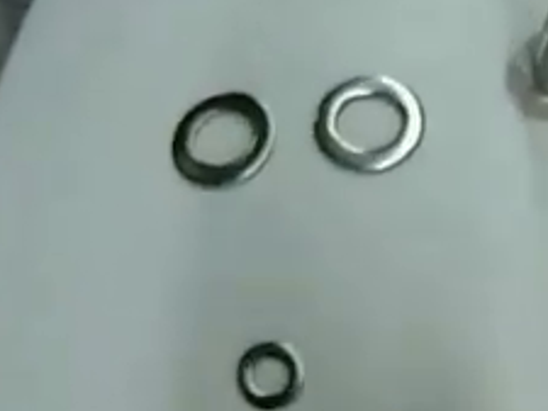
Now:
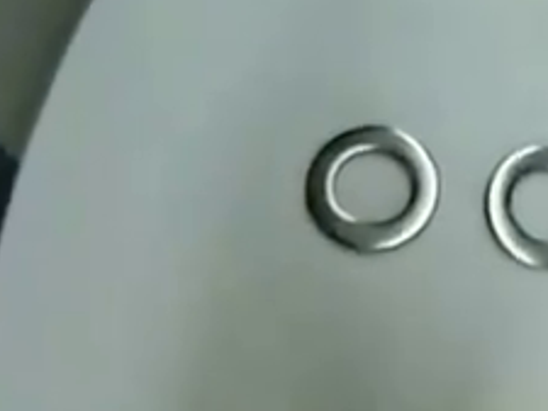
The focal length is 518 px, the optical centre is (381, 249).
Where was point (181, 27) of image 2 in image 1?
[78, 59]
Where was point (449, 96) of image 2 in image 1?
[281, 58]
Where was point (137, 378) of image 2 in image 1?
[61, 325]
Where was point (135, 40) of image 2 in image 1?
[45, 76]
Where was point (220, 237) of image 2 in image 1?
[115, 201]
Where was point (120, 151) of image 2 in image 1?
[40, 158]
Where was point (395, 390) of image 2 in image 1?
[259, 289]
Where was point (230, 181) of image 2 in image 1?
[120, 159]
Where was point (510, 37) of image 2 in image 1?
[330, 5]
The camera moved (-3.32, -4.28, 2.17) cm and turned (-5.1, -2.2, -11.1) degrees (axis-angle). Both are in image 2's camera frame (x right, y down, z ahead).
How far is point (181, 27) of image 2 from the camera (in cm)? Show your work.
Same point in image 1: (78, 59)
Lens distortion: too large to triangulate
Depth by eye ≈ 15.2 cm
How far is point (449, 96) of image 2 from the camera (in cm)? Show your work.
Same point in image 1: (281, 58)
Lens distortion: too large to triangulate
Depth by eye ≈ 14.5 cm
